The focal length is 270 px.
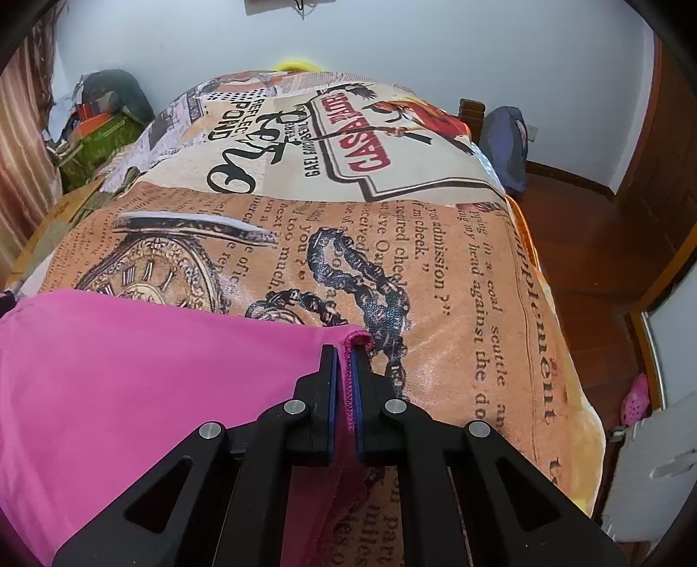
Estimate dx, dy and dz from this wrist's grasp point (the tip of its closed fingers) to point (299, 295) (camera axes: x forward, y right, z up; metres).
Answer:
(0.008, -0.022, 0.033)

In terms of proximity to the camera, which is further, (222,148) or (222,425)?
(222,148)

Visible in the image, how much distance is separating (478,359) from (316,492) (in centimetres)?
8.9

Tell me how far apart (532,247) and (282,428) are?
254mm

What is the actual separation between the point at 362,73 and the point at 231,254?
1.262 m

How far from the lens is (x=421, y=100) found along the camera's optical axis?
1.079 feet

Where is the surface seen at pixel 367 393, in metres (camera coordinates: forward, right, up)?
(0.083, 0.009, -0.034)

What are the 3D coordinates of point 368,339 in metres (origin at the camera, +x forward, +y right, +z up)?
(0.111, 0.012, -0.021)

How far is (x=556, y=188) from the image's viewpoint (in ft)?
3.654

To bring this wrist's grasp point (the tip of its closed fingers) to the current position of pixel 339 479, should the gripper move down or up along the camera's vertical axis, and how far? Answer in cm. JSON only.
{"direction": "down", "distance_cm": 3.4}

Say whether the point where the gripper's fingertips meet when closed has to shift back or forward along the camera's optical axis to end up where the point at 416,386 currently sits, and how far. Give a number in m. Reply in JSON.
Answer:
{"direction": "back", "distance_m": 0.023}

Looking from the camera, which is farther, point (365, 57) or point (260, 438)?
point (365, 57)

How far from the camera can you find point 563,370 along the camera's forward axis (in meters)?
0.115

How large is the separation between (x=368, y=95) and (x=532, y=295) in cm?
34.8

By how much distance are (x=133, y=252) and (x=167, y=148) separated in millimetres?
371

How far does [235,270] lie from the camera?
14.4 cm

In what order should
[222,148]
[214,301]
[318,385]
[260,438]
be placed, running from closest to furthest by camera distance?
[260,438] < [318,385] < [214,301] < [222,148]

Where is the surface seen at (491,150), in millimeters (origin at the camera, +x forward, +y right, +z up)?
(942, 671, 614)

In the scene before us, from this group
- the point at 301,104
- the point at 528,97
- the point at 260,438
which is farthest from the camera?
the point at 528,97

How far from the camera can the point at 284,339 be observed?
0.361 ft

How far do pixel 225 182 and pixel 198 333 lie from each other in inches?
6.33

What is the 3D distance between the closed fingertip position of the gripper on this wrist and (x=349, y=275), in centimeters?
4.5

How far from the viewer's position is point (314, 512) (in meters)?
0.075

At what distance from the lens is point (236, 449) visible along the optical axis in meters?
0.062

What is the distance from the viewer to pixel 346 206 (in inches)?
6.99

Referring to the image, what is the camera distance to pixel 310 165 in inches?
8.87
